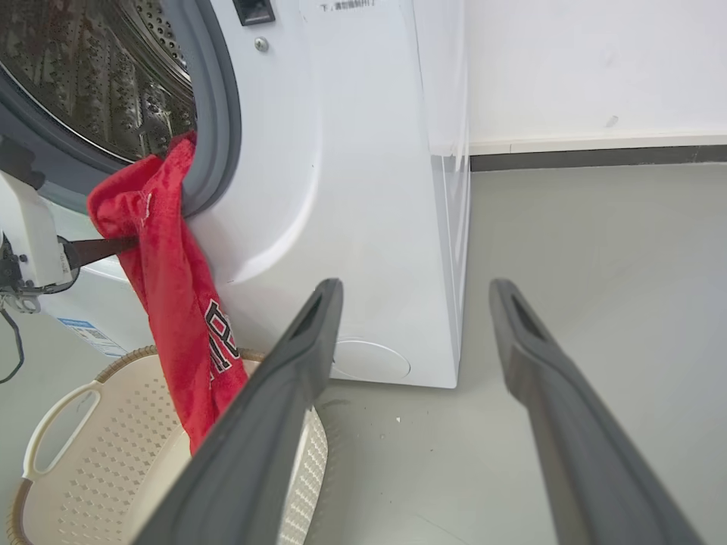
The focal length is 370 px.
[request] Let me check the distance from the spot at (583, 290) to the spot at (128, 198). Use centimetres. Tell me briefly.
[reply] Just about 64.3 centimetres.
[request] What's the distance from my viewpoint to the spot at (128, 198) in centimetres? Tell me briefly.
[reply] Roughly 38.7 centimetres.
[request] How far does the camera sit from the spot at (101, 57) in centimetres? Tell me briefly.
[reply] Roughly 62.5 centimetres.
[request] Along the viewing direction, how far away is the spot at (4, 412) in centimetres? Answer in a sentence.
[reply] It's roughly 71.1 centimetres from the lens.
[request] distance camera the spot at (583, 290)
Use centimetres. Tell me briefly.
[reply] 58.5 centimetres.
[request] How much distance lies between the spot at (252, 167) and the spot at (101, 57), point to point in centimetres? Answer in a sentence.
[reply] I get 51.4 centimetres.
